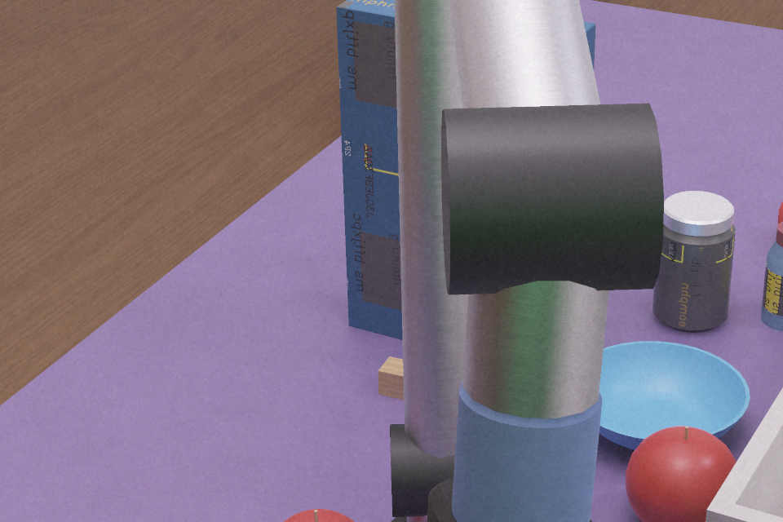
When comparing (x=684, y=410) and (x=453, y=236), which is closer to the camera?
(x=453, y=236)

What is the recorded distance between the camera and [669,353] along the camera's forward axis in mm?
1392

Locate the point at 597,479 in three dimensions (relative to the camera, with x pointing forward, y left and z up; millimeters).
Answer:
(1293, -157, -167)

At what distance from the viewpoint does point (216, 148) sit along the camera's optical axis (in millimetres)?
3269

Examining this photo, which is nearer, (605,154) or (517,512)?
(605,154)

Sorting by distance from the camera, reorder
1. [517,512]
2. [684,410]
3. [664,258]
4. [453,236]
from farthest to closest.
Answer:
[664,258] → [684,410] → [517,512] → [453,236]

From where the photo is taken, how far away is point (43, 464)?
4.352 ft

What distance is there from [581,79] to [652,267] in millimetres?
74

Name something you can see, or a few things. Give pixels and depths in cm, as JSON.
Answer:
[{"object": "cube", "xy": [391, 378], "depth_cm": 138.9}, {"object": "bowl", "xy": [667, 391], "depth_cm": 138.5}]

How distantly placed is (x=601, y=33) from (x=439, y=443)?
3.520ft

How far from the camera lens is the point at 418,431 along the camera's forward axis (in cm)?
112.6

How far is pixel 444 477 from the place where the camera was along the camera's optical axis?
1.125 metres

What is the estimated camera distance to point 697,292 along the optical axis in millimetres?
1450

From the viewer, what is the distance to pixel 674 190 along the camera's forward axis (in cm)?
171.5

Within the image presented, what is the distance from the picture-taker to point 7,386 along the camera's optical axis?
255.4cm

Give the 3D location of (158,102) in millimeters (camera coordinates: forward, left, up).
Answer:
(3469, 476, 324)

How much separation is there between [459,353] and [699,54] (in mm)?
1022

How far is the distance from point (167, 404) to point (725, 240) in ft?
1.599
